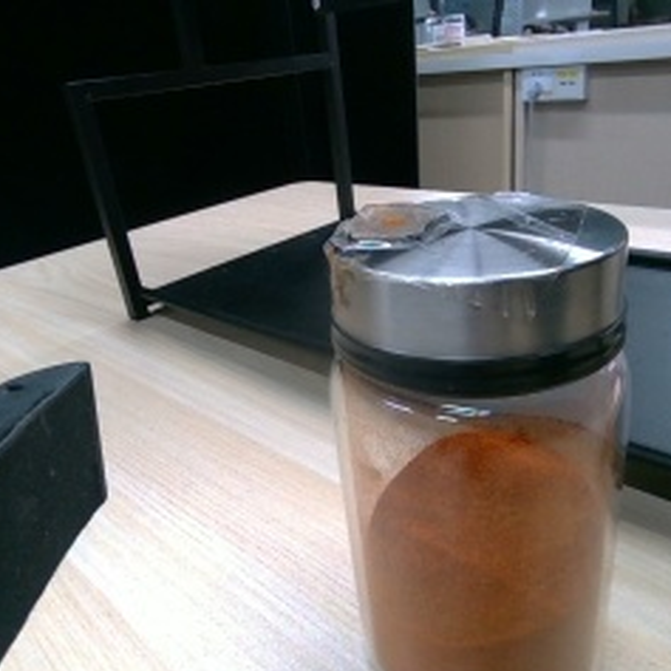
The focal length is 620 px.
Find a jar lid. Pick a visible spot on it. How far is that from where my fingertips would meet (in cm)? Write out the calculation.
Where the fingertips would meet: pixel (387, 375), depth ≈ 11.2 cm
Jar lid: pixel (479, 276), depth ≈ 10.8 cm
Ahead = object depth - fingertip depth = 10.8 - 11.2 = -0.4 cm
Right of the fingertips ≈ 1.6 cm
Down from the fingertips ≈ -1.8 cm
Total distance = √(ahead² + right² + down²) = √((-0.4)² + 1.6² + (-1.8)²) = 2.4 cm
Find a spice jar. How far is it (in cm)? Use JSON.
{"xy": [479, 375], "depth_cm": 11.4}
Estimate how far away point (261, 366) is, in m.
0.365
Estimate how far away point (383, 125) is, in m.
1.500
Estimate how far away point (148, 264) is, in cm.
56.4
